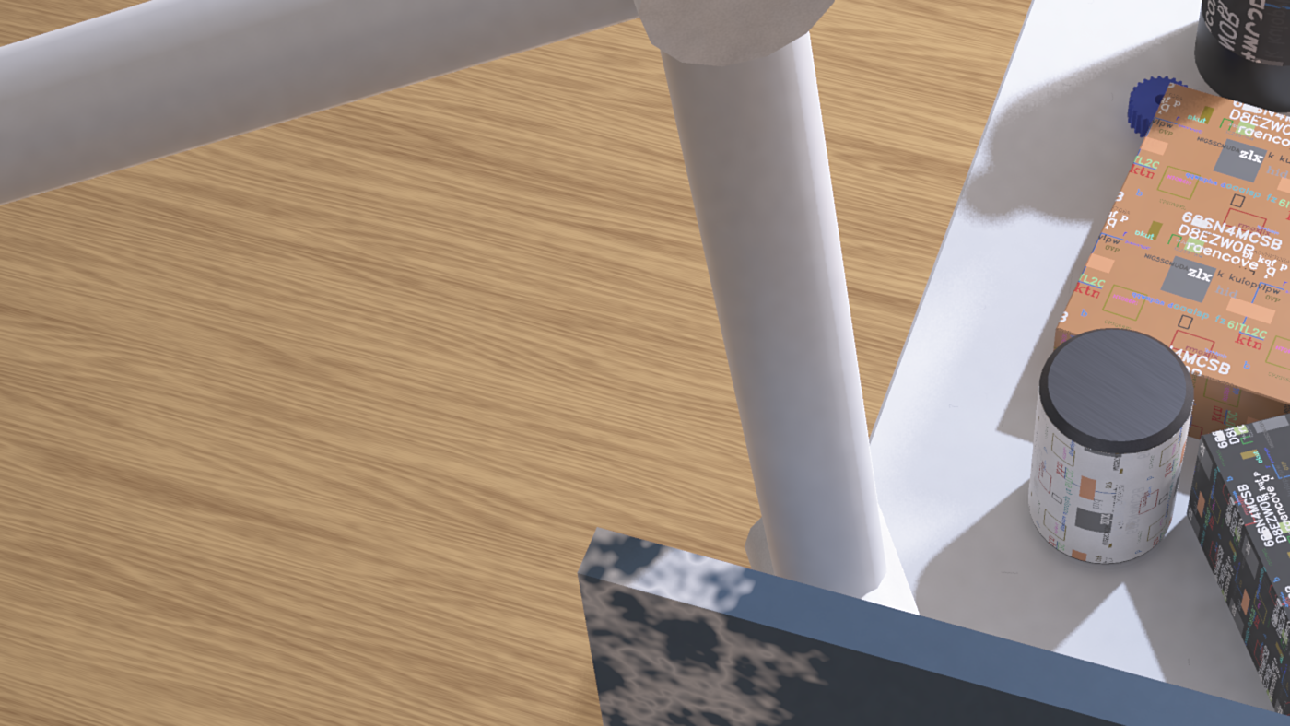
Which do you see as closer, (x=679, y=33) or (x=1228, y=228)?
(x=679, y=33)

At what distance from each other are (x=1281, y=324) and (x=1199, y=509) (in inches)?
4.21

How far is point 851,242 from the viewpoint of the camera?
2291mm

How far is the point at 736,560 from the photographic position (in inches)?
83.07

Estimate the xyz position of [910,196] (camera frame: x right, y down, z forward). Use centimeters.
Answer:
(23.5, -14.7, 231.6)

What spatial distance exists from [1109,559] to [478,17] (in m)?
0.657

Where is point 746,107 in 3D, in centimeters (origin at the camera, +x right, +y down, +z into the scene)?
(3.1, -7.9, 81.0)

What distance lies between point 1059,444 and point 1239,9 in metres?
0.324

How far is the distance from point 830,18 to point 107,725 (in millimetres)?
933

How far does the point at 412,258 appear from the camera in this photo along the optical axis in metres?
2.314

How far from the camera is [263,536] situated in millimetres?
2154

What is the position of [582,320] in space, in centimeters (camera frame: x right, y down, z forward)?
(-5.4, -3.7, 226.1)

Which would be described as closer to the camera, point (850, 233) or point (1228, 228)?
point (1228, 228)

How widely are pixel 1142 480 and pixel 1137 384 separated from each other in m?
0.047

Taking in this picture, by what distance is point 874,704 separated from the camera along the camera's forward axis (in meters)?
0.928

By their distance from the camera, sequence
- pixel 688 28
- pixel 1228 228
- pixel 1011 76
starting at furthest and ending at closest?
pixel 1011 76, pixel 1228 228, pixel 688 28

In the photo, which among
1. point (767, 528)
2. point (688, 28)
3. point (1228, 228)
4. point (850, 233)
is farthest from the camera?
point (850, 233)

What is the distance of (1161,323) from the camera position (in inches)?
53.17

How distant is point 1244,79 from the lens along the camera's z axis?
148.7 cm

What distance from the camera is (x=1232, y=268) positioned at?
136.8cm

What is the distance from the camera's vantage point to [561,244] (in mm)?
2311

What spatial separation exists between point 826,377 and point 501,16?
0.229 m
